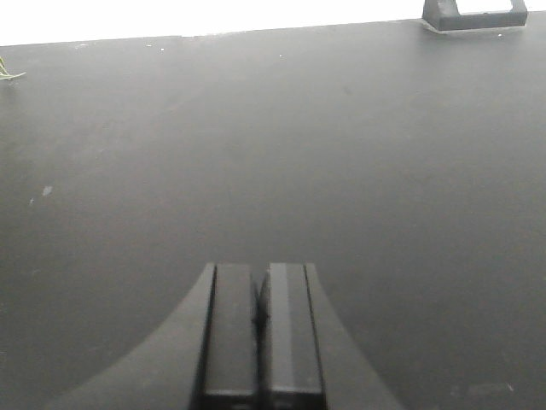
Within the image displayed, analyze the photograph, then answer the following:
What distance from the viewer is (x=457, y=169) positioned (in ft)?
1.26

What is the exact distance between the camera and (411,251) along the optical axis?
0.30 m

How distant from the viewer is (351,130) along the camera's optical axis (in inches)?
18.07

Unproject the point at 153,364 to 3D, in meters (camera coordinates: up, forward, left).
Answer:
(-0.030, 0.073, 0.019)

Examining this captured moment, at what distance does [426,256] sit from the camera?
0.966ft

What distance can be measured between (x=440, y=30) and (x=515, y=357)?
0.71 meters

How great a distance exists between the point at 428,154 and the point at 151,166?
27.1 centimetres

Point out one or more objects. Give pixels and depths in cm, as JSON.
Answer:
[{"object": "black worktop", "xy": [255, 128], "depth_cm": 48.0}]

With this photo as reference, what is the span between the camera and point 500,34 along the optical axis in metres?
0.73

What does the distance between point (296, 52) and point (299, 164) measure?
366 mm

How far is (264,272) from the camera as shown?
12.97 inches

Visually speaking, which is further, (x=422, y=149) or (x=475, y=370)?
(x=422, y=149)

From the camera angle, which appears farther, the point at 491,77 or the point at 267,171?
the point at 491,77

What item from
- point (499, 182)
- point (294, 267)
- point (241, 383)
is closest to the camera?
point (241, 383)

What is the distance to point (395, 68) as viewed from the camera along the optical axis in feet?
1.98

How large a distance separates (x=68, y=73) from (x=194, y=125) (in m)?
0.33

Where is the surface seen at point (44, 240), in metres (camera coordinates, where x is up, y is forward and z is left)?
(-0.044, 0.342, 0.176)

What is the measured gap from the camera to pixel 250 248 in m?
0.32
